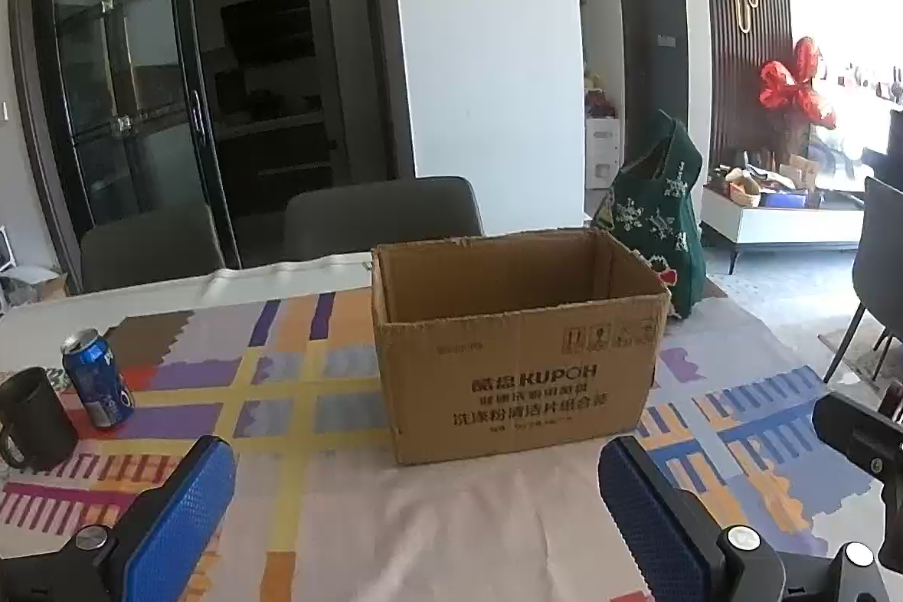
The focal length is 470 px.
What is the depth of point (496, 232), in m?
1.630
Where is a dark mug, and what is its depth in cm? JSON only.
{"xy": [32, 417], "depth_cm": 37.4}
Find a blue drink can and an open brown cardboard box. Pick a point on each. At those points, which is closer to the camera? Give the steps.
Blue drink can: pixel (97, 379), depth ≈ 42.9 cm
Open brown cardboard box: pixel (522, 379), depth ≈ 35.1 cm
Depths: 35.1 < 42.9
Closer: open brown cardboard box
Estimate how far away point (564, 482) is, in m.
0.362
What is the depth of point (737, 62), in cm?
188.6
